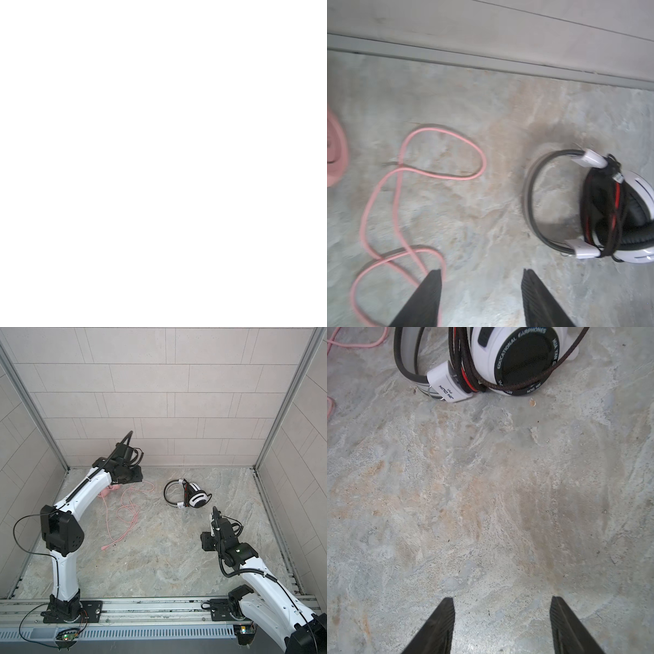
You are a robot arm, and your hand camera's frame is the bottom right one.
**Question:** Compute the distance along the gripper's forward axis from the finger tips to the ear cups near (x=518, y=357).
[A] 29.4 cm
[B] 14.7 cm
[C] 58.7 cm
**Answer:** B

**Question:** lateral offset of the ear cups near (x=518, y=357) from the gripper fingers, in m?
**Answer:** 0.019 m right

